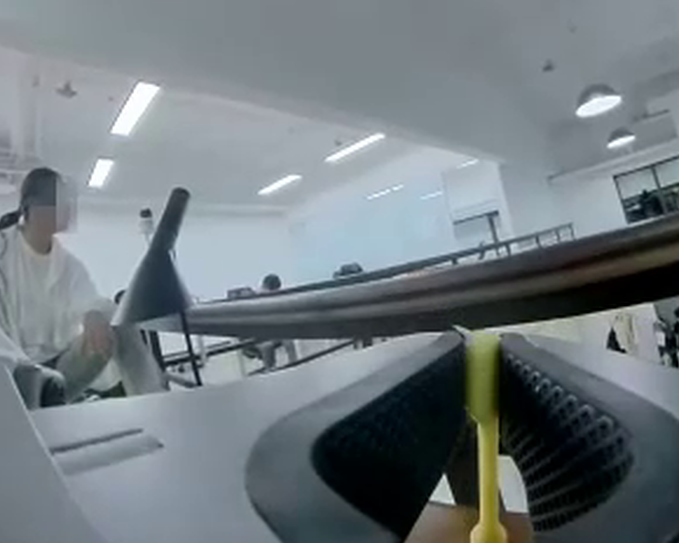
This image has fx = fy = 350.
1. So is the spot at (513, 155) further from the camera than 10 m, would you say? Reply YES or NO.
NO
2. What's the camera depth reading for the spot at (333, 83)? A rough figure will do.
The spot at (333, 83) sits about 2.3 m away.
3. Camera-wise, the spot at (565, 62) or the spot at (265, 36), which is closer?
Closer: the spot at (265, 36)
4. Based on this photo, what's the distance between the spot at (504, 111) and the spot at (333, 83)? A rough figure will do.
roughly 3.0 m
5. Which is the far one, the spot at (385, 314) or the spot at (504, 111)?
The spot at (504, 111) is further away.
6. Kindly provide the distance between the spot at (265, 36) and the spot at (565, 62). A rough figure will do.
approx 3.8 m
